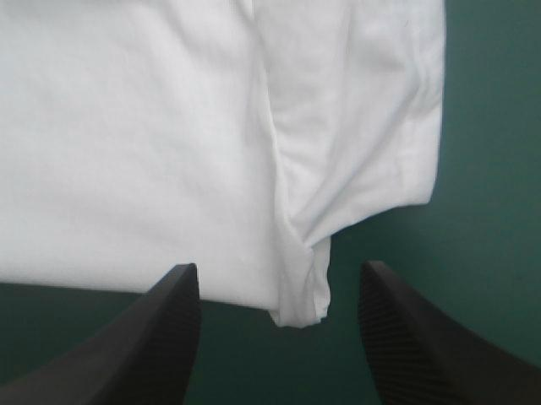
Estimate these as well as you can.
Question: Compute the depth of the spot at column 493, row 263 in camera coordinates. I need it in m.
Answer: I'd say 0.207 m.

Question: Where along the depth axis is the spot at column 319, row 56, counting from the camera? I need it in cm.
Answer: 20.2 cm, roughly.

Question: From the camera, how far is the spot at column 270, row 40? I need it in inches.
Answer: The camera is 8.3 in from the spot at column 270, row 40.

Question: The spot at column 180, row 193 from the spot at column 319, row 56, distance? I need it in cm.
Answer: Close to 10.2 cm.

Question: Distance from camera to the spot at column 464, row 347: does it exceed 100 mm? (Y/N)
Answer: N

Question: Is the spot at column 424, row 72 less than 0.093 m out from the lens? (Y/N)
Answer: N

